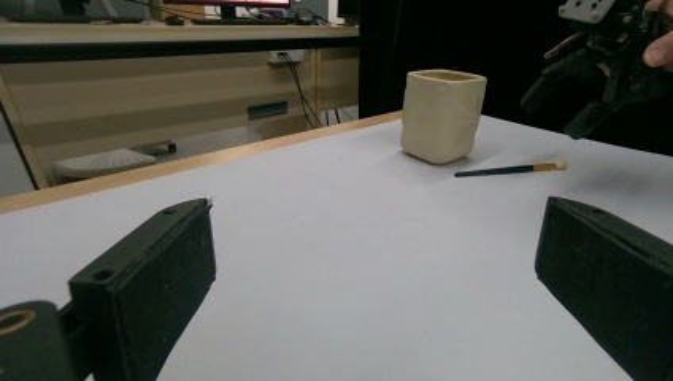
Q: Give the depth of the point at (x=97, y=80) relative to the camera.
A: 116.3cm.
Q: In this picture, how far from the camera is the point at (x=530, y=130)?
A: The camera is 60.2cm from the point at (x=530, y=130).
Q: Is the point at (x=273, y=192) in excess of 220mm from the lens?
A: yes
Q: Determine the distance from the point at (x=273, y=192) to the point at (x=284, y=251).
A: I'd say 10.6cm.
